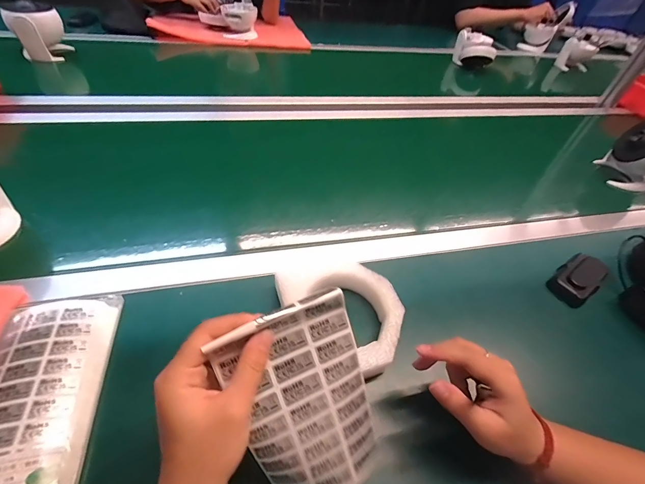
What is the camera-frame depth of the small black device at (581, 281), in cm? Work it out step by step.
Edge pixels: (557, 299), (598, 258)
Actual size across the line of sight ≈ 8.7 cm
Size in pixels = √((598 − 557)² + (299 − 258)²) = 58 px
Focal length ≈ 310 px
Distance from the camera = focal length × actual size ÷ size in pixels = 310 × 8.7 ÷ 58 = 46.5 cm
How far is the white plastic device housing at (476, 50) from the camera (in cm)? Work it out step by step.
Edge pixels: (453, 51), (496, 51)
Actual size across the line of sight ≈ 15.8 cm
Size in pixels = 496 − 453 = 43 px
Distance from the camera = focal length × actual size ÷ size in pixels = 310 × 15.8 ÷ 43 = 113.9 cm
